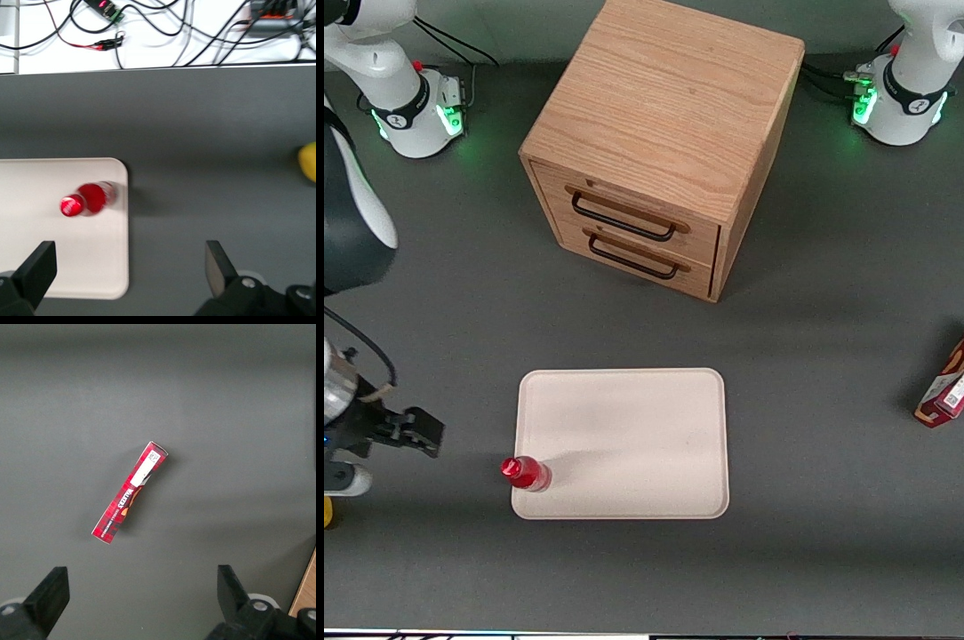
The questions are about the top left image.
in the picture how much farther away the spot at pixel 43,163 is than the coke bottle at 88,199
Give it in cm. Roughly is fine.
15 cm
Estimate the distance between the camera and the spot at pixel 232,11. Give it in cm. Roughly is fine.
51 cm
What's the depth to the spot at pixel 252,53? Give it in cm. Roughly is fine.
51 cm
